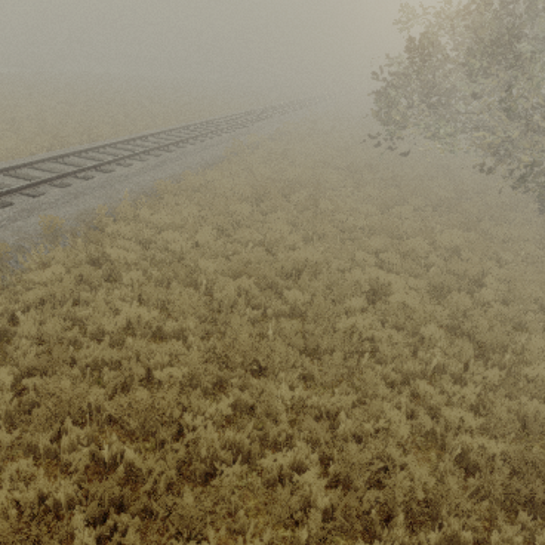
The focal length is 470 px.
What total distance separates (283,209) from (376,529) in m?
10.3

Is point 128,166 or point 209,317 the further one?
point 128,166

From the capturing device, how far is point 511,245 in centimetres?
1451

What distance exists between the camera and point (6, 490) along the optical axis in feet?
15.6

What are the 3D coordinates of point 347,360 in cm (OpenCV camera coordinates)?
(118, 136, 780)

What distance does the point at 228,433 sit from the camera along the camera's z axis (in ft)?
19.7

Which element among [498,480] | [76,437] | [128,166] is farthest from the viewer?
[128,166]

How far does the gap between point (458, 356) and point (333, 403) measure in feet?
9.34

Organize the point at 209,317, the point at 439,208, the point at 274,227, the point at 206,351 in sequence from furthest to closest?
the point at 439,208 → the point at 274,227 → the point at 209,317 → the point at 206,351

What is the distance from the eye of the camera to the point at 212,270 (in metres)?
9.99

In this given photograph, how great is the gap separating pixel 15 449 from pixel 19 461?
0.48 meters

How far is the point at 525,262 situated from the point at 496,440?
8016mm

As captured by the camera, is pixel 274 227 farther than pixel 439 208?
No

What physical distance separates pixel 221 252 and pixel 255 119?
810 inches

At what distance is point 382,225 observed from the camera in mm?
13987

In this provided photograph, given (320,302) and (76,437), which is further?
(320,302)

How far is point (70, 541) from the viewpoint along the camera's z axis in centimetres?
493

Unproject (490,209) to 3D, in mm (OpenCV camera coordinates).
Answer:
(7637, -2299, 16866)

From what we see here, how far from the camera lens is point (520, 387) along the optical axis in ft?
26.2

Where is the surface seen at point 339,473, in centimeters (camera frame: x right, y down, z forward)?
(80, 239, 605)

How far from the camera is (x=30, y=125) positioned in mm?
20523

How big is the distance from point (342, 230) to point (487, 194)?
843cm

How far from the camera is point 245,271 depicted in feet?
32.4
